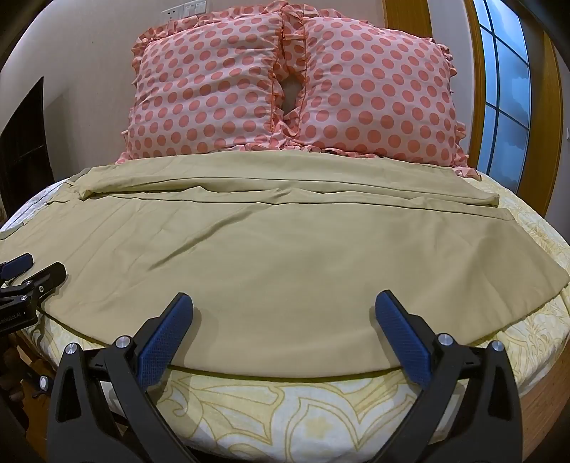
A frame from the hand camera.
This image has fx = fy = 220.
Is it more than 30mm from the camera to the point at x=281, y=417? Yes
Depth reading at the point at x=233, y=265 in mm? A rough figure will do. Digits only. 140
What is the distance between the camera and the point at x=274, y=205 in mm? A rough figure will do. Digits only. 214
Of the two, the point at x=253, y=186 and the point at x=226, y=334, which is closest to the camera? point at x=226, y=334
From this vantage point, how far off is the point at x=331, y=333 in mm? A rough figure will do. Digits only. 97
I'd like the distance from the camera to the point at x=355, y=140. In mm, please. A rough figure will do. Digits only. 396
